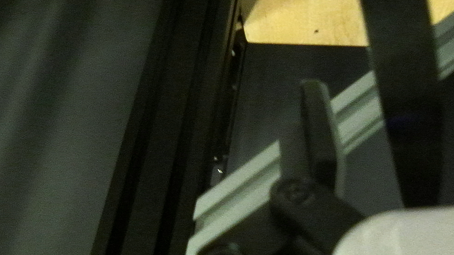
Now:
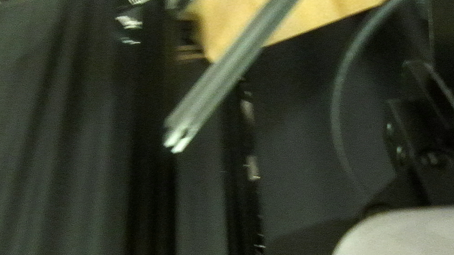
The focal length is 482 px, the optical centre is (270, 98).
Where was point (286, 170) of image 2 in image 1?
hidden
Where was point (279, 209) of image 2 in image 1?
hidden
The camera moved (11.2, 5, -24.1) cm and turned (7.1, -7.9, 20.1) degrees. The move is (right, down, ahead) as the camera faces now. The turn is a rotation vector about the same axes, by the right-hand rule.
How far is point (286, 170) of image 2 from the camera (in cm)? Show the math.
Same point in image 1: hidden, so can't triangulate
Depth ≈ 84.7 cm
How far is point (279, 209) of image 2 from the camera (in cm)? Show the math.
Same point in image 1: hidden, so can't triangulate
Depth ≈ 81.1 cm
